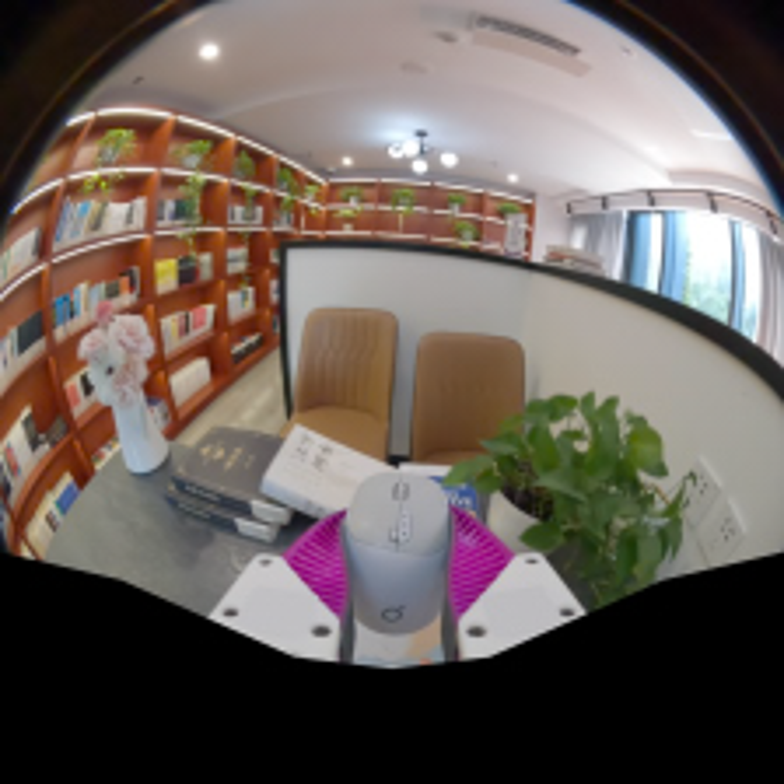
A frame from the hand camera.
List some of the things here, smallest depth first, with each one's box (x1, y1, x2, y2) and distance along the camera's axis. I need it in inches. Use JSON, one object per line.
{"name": "green potted plant", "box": [444, 392, 693, 609], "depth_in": 9.8}
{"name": "white vase", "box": [486, 494, 539, 553], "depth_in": 14.8}
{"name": "black book", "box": [164, 483, 280, 542], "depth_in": 16.1}
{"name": "white book", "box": [259, 424, 396, 518], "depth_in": 17.6}
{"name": "black book", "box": [172, 427, 290, 525], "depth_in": 18.1}
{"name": "brown leather chair", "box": [410, 332, 525, 466], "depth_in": 39.5}
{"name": "brown leather chair", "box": [280, 308, 399, 462], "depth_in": 51.5}
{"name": "green potted plant", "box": [234, 150, 256, 182], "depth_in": 72.1}
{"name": "ceiling light fixture", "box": [388, 130, 458, 175], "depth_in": 72.5}
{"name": "gray curtain", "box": [570, 210, 626, 280], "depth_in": 106.1}
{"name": "green potted plant", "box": [448, 192, 466, 214], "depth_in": 147.3}
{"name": "green potted plant", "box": [340, 186, 364, 206], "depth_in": 150.6}
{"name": "green potted plant", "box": [392, 189, 416, 231], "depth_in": 150.9}
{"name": "green potted plant", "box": [452, 220, 480, 245], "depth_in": 153.0}

